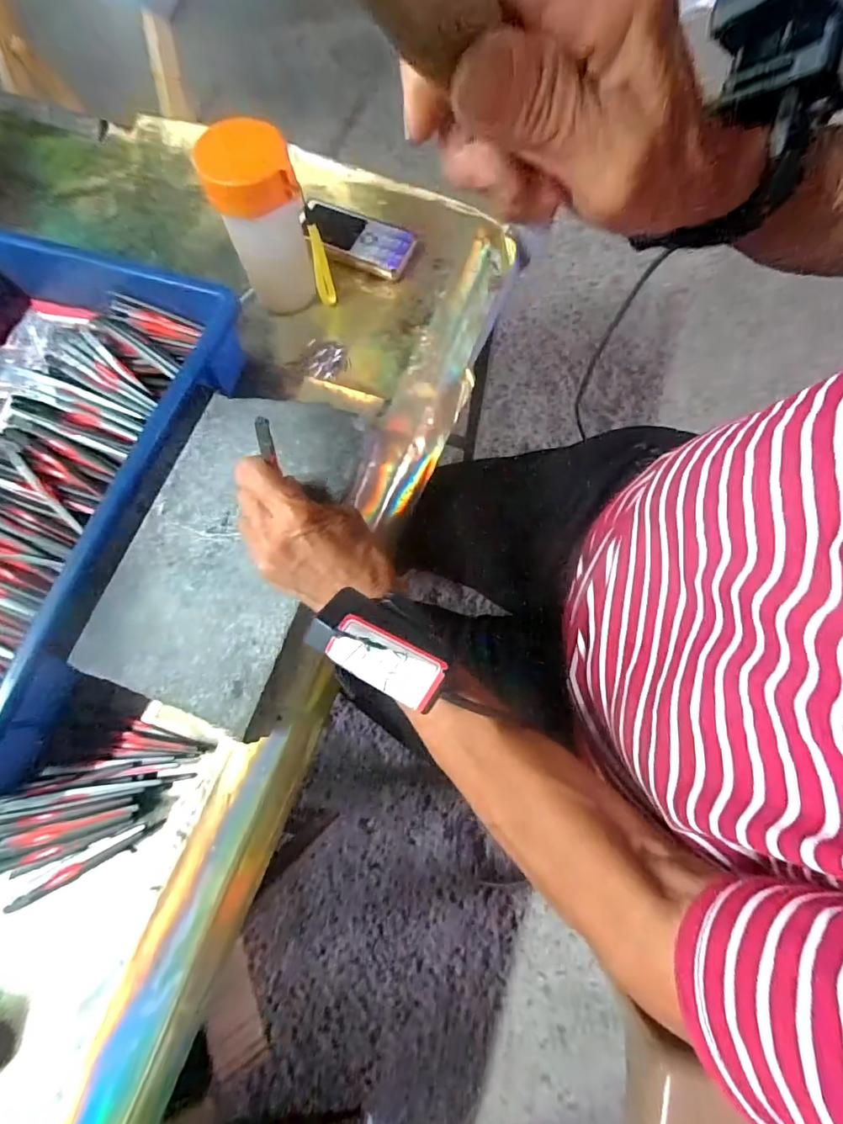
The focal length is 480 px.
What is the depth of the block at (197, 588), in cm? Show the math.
Opposite edges: (292, 401), (164, 704)
True span across the view: about 26.0 cm
Span in pixels = sqrt((292 - 164)^2 + (704 - 401)^2) = 329 px
Distance from the camera = focal length * true span / span in pixels = 480 * 26.0 / 329 = 37.9 cm
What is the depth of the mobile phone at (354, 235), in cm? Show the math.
Opposite edges: (304, 213), (416, 250)
True span across the view: about 11.8 cm
Span in pixels = sqrt((416 - 304)^2 + (250 - 213)^2) = 118 px
Distance from the camera = focal length * true span / span in pixels = 480 * 11.8 / 118 = 48.0 cm
